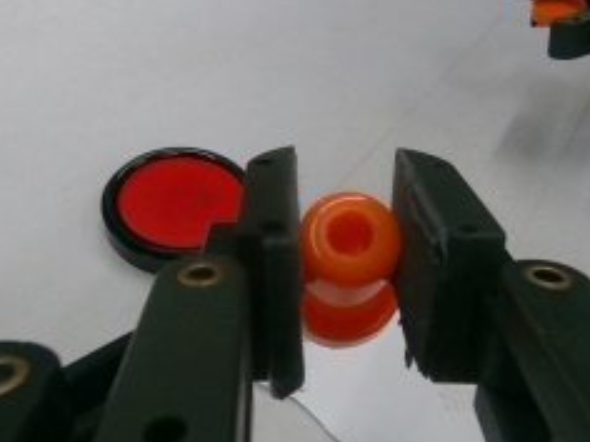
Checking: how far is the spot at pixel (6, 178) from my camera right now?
24.7 centimeters
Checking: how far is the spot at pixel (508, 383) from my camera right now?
7.0 centimeters
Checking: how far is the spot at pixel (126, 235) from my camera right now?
22.0 centimeters
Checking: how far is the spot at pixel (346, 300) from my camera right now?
9.8 centimeters
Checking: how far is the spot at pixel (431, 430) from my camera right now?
19.7 centimeters
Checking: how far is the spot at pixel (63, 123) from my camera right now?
27.8 centimeters
